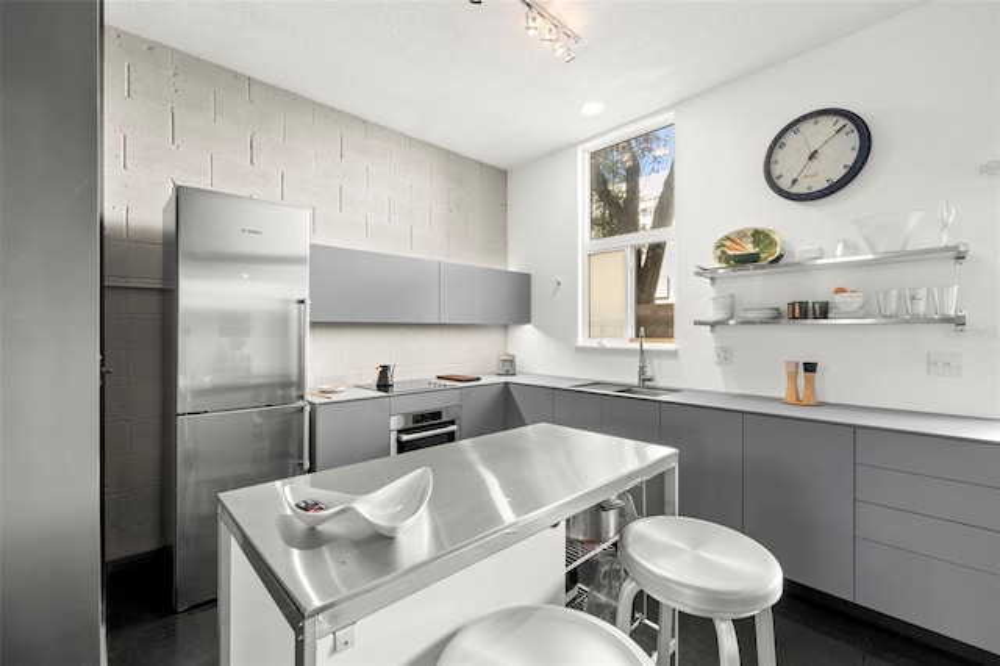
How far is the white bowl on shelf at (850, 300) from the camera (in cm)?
247.9
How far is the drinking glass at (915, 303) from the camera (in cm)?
230.3
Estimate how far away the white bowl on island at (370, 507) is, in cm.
110.5
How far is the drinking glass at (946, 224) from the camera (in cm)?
227.7
